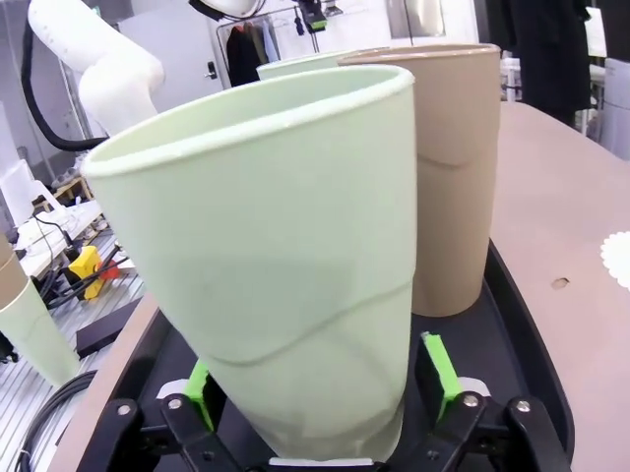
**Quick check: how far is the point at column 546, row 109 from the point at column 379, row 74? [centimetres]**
209.9 centimetres

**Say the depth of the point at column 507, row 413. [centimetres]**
8.5 centimetres

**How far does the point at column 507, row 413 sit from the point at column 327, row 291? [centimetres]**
6.6 centimetres

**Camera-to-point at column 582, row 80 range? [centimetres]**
139.3 centimetres

